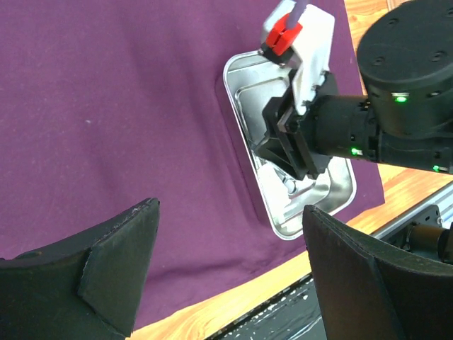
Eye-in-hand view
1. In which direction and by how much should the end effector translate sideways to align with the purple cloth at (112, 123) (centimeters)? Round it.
left 13 centimeters
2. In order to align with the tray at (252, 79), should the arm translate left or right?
right
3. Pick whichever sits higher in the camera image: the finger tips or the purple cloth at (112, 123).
the purple cloth at (112, 123)
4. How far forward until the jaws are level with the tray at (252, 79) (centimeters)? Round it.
26 centimeters
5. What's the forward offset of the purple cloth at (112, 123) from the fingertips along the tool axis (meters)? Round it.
0.15 meters
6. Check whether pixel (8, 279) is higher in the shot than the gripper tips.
no
